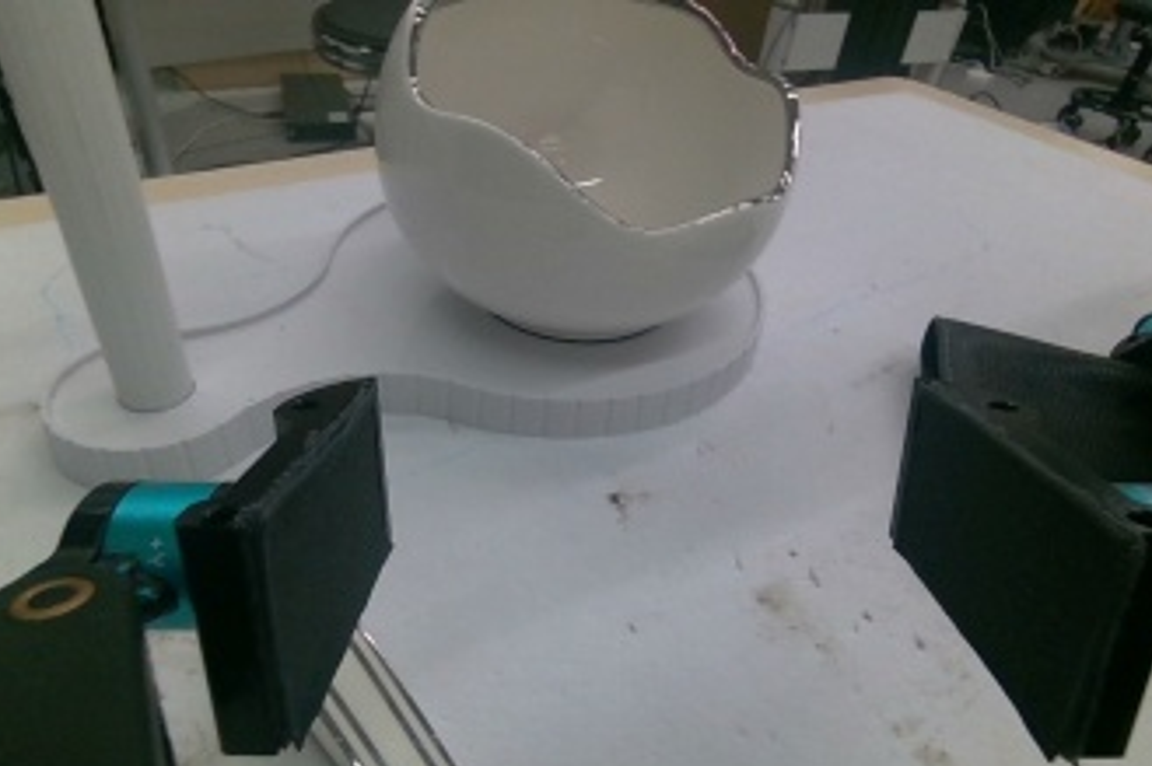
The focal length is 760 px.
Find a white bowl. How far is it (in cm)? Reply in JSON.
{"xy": [586, 131], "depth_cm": 30.3}
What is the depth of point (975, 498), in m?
0.088
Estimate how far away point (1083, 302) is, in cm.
35.5
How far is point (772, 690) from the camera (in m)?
0.182
